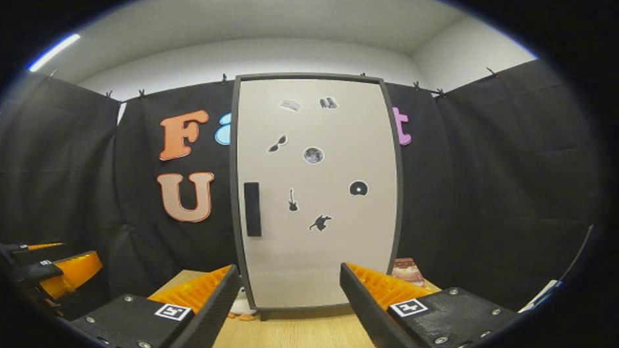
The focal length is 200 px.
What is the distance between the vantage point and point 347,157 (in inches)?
17.70

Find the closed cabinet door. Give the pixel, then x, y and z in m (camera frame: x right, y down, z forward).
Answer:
(324, 241), at (0.038, 0.176, 0.441)

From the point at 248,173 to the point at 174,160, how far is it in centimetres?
68.4

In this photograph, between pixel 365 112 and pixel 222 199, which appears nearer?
pixel 365 112

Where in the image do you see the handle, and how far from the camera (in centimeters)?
(253,209), 41.8 centimeters

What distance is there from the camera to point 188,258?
2.820ft

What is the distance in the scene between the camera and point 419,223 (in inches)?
41.29

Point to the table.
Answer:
[311, 346]

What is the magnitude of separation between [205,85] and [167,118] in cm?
30.0

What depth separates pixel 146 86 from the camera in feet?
2.350

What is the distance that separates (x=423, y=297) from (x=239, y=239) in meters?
0.436

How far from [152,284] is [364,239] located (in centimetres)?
123.0

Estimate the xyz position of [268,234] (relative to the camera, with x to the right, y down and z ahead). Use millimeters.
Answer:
(-92, 157, 429)

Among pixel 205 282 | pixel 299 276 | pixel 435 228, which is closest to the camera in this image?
pixel 205 282

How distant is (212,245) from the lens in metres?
0.888

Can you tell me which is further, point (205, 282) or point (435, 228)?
point (435, 228)

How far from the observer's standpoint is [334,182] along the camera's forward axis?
44.5 cm

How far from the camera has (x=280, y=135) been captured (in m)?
0.439

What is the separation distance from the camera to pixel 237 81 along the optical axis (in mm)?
431

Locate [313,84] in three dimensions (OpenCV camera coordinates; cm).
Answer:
(1.9, -25.8, 45.0)
